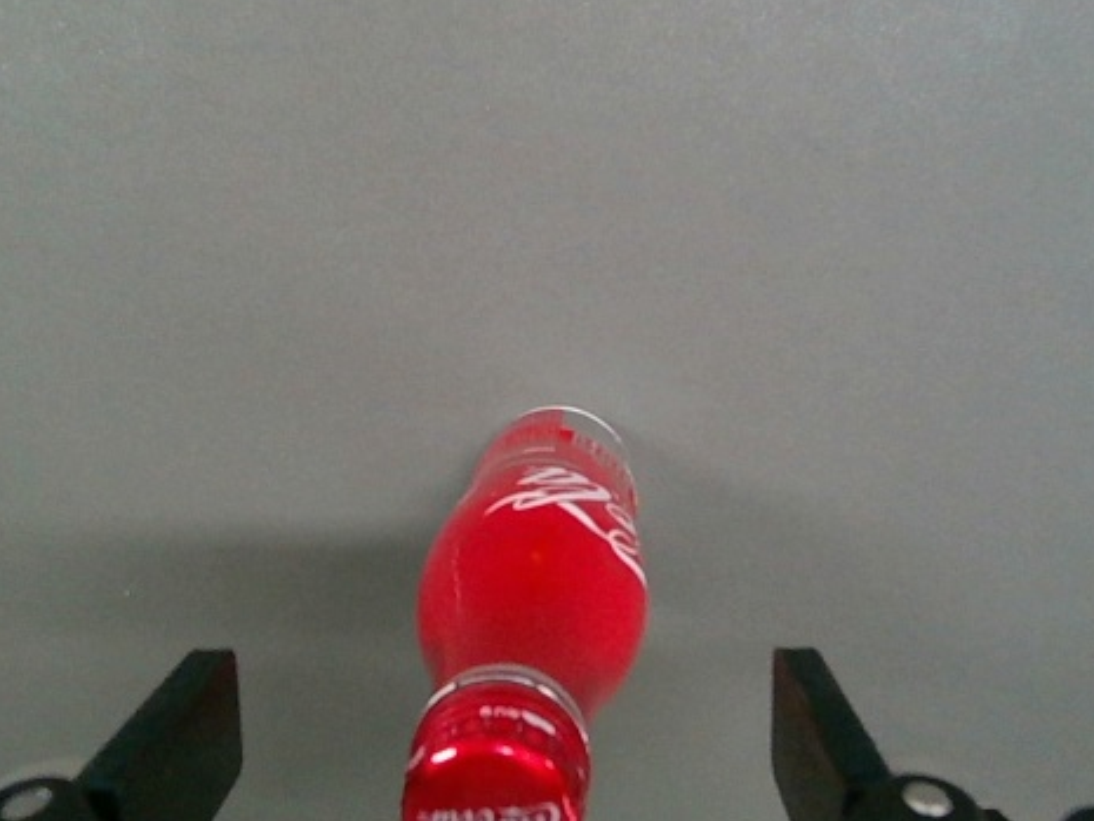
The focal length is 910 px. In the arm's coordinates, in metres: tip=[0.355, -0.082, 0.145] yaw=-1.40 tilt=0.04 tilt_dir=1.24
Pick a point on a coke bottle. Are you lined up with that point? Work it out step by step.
Coke bottle: at (532, 579)
Spot straight below the gripper: (495, 667)
Gap right in the image ~ 0.006 m
Gap up in the image ~ 0.009 m
Image right, in the arm's axes = (cos(yaw), sin(yaw)) = (cos(-1.40), sin(-1.40)) = (0.170, -0.985)
Image up, in the arm's axes = (-sin(yaw), cos(yaw)) = (0.985, 0.170)
Move = gap right * image right + gap up * image up = 0.006 * (0.170, -0.985) + 0.009 * (0.985, 0.170) = (0.010, -0.004) m
New position = tip + move = (0.355, -0.082) + (0.010, -0.004) = (0.365, -0.086) m
Distance to move = sqrt(0.010**2 + (-0.004)**2) = 0.011 m
Lined up (within 0.02 m)? 0.011 < 0.02, so yes
